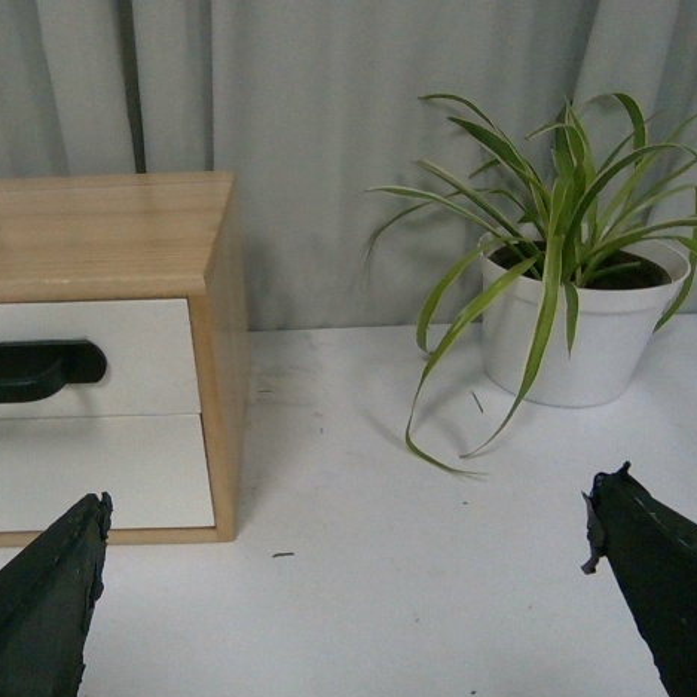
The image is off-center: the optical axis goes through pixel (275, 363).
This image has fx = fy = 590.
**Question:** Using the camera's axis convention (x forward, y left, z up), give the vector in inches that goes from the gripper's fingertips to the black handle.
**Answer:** (9.2, 6.4, 0.7)

